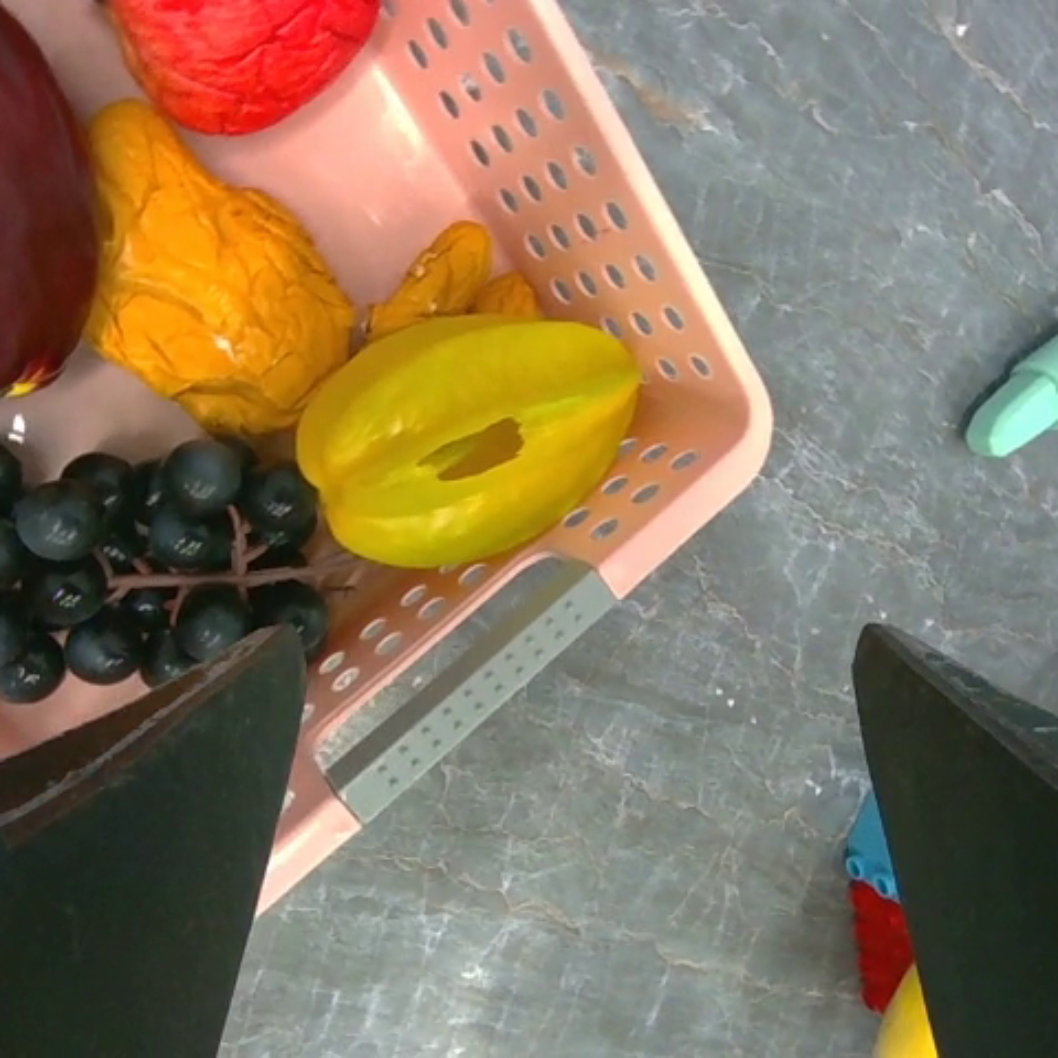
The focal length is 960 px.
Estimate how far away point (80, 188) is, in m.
0.20
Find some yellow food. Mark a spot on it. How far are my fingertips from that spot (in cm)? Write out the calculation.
Where the fingertips would meet: at (578, 651), depth ≈ 14.9 cm
Yellow food: at (221, 318), depth ≈ 23.6 cm
Ahead = object depth - fingertip depth = 23.6 - 14.9 = 8.7 cm
Right of the fingertips ≈ -9.0 cm
Down from the fingertips ≈ -7.2 cm
Total distance = √(ahead² + right² + down²) = √(8.7² + (-9.0)² + (-7.2)²) = 14.4 cm
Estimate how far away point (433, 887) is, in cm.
31.3
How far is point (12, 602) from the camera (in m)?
0.22
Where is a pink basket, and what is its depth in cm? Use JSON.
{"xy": [468, 126], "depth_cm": 25.8}
